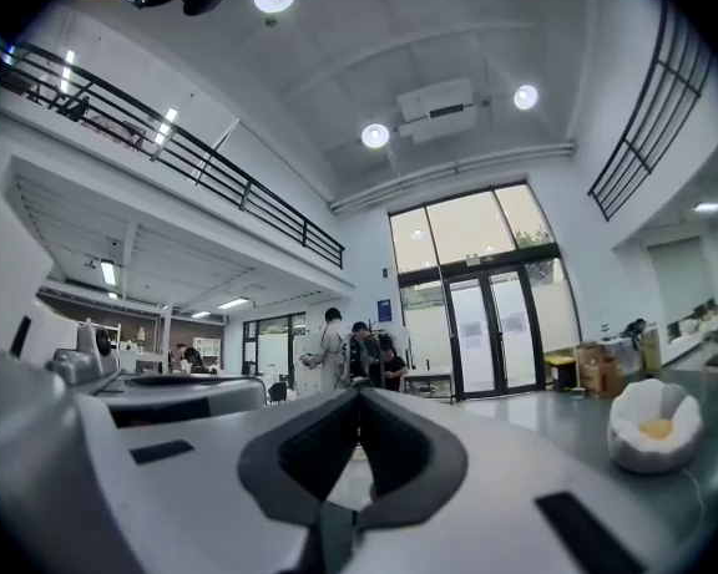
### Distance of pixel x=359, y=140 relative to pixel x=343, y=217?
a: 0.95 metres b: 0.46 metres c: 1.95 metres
c: 1.95 metres

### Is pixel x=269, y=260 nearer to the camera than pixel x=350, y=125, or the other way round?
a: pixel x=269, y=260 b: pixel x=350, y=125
a: pixel x=269, y=260

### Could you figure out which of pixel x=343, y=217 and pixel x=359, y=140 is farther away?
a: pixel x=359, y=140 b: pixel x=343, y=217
b: pixel x=343, y=217

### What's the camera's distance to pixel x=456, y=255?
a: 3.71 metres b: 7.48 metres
a: 3.71 metres

